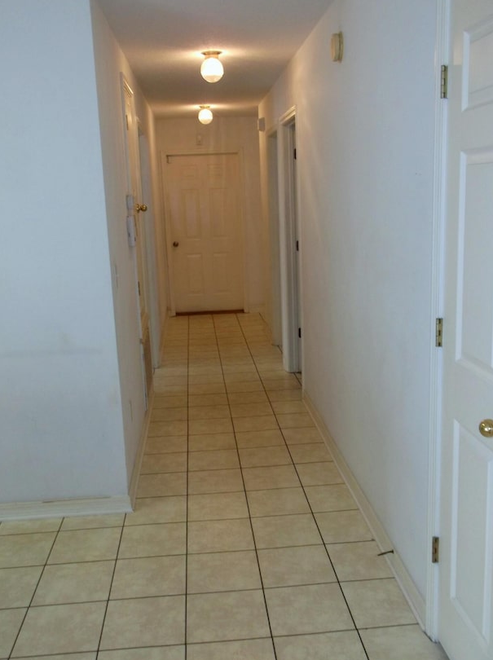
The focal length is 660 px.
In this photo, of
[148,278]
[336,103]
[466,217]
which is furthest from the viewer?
[148,278]

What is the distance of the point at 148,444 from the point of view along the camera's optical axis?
411cm

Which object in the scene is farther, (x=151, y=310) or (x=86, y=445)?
(x=151, y=310)

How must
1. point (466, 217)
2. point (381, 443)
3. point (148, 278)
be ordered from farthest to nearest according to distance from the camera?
point (148, 278) > point (381, 443) > point (466, 217)

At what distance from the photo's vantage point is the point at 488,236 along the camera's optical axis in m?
1.71

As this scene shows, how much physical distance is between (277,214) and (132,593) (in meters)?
4.46

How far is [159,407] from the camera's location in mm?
4805

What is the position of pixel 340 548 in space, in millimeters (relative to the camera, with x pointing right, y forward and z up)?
(396, 2813, -925)

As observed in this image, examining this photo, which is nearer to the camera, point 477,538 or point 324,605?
point 477,538

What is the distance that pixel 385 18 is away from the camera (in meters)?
2.43

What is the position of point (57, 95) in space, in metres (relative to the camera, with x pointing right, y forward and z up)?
(-0.82, 2.89, 1.02)

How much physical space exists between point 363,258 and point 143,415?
2.00 m

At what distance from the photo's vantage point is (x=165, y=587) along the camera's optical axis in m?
2.60

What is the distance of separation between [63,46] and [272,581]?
2386 millimetres

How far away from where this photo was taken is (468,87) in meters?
1.78

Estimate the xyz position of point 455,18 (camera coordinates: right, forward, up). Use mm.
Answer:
(574, 1822, 854)

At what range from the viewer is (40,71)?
113 inches

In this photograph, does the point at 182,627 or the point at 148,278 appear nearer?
the point at 182,627

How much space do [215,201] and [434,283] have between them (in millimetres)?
6461

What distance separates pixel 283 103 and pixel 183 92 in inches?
41.2

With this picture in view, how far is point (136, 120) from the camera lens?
16.1ft

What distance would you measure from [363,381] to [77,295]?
1376mm

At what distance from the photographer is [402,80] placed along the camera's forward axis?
7.43ft
